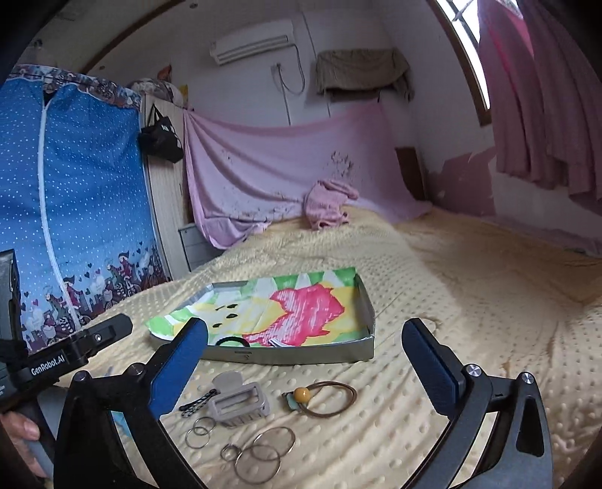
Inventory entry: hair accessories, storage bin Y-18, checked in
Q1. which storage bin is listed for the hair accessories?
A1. They're listed in storage bin Y-18.

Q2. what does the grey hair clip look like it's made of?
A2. It looks like plastic.

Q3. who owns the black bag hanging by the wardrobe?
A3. Can't tell from a photo.

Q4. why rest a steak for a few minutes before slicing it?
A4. Resting helps the meat hold onto its juices when you cut it.

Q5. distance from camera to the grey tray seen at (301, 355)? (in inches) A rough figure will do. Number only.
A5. 10

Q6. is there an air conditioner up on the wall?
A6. Yes, a white one is mounted high on the back wall.

